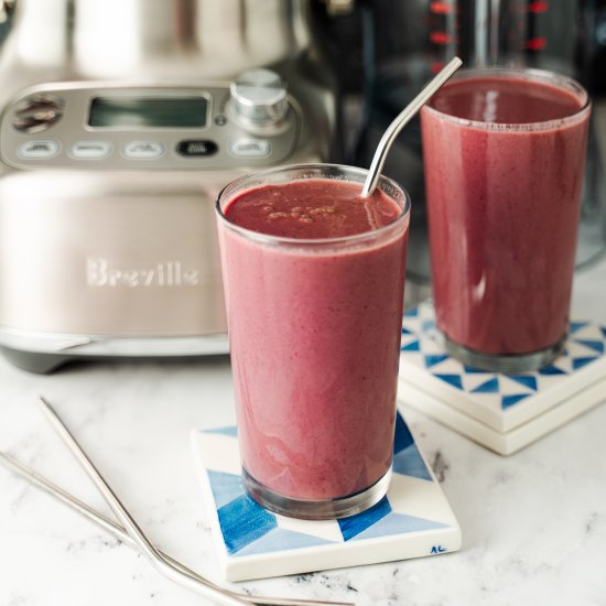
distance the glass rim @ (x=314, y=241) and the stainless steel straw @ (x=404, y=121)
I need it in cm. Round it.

Best guess: 8cm.

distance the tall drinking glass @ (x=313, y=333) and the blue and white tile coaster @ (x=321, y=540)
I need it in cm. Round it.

Best guess: 10cm.

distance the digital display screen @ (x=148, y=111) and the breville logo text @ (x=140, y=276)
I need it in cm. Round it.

Best guess: 9cm.

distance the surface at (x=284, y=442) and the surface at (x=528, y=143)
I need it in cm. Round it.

Best guess: 19cm.

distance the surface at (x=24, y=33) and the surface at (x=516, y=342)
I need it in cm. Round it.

Best guess: 32cm.

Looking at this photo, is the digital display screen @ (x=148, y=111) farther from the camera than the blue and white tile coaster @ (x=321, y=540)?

yes

